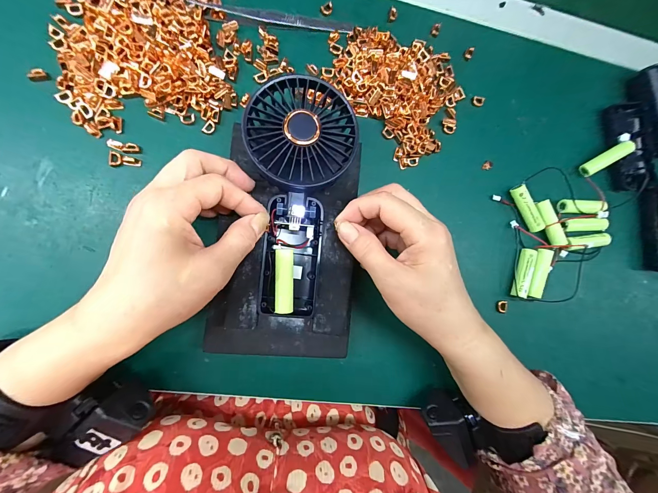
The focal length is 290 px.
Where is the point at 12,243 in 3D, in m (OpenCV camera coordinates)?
(-0.250, -0.002, 0.227)

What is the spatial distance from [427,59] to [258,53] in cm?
16.8

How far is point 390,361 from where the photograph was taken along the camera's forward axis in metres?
0.279

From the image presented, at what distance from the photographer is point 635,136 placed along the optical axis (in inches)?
13.50

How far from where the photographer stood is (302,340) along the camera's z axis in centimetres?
24.0

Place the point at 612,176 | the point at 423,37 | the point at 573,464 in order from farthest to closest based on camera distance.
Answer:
the point at 612,176
the point at 423,37
the point at 573,464

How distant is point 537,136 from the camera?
321 mm

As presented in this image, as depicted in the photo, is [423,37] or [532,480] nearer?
[532,480]

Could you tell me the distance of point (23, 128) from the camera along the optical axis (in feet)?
0.760

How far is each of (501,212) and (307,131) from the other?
22.4 centimetres

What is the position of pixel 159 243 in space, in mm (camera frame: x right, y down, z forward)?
(-95, -2, 161)

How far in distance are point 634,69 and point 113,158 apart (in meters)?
0.558

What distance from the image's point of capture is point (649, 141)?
331mm

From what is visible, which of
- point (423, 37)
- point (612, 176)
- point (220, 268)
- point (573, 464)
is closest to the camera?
point (220, 268)

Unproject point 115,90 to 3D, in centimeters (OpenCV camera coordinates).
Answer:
(-17.9, -13.1, 24.1)

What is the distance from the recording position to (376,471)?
209mm

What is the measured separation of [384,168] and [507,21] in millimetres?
230

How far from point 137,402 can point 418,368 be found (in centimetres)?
23.3

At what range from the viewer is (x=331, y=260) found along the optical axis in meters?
0.237

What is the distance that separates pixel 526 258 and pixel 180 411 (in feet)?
1.212

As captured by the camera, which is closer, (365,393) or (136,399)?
(136,399)

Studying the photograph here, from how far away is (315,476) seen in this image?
201 mm
